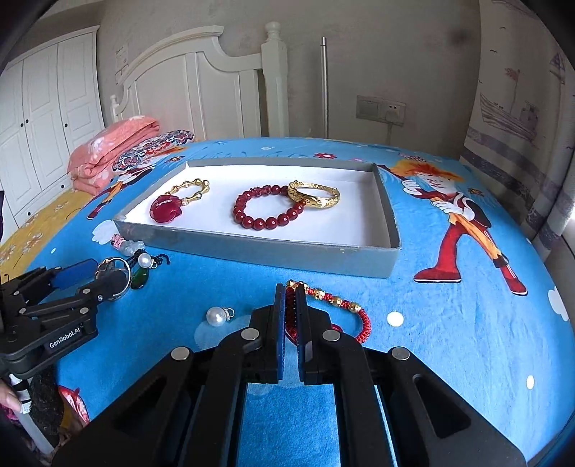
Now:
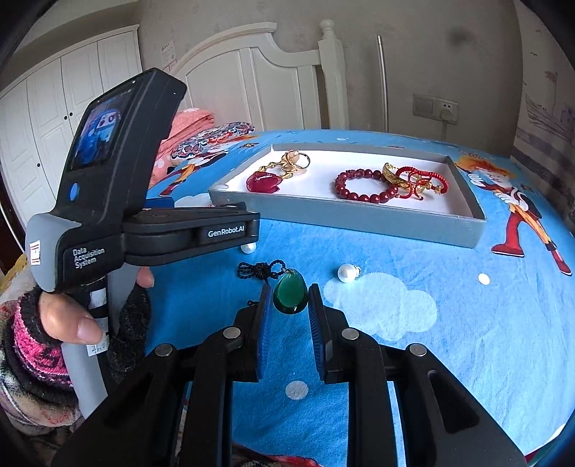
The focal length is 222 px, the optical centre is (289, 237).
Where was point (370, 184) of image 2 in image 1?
[276, 202]
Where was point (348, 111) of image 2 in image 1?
[288, 116]
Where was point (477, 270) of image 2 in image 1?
[387, 308]
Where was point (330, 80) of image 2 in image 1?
[270, 84]
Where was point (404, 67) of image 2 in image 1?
[349, 68]
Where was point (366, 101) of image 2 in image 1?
[307, 105]
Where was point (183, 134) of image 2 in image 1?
[127, 143]
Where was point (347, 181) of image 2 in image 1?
[250, 201]
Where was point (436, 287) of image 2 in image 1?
hidden
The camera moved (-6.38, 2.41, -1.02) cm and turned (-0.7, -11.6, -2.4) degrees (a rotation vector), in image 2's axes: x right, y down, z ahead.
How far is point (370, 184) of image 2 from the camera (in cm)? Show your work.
Match in image 1: (276, 202)
Lens distortion: too large to triangulate
Depth ≈ 25.7 cm
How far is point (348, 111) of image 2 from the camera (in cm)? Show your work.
Match in image 1: (288, 116)
Lens distortion: too large to triangulate
Depth ≈ 75.9 cm
